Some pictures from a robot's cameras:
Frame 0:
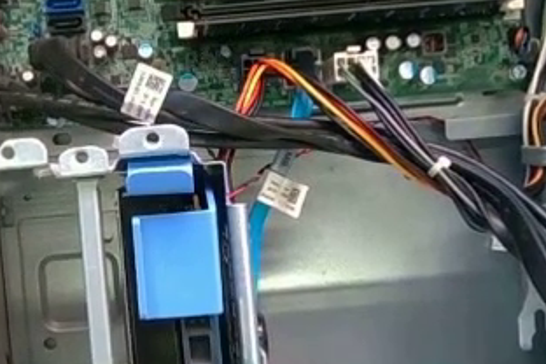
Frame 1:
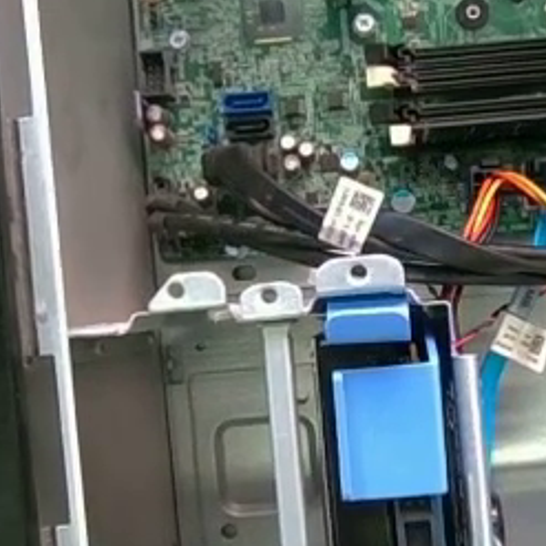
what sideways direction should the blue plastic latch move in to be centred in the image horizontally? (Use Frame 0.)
right
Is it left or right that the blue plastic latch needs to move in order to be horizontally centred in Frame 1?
left
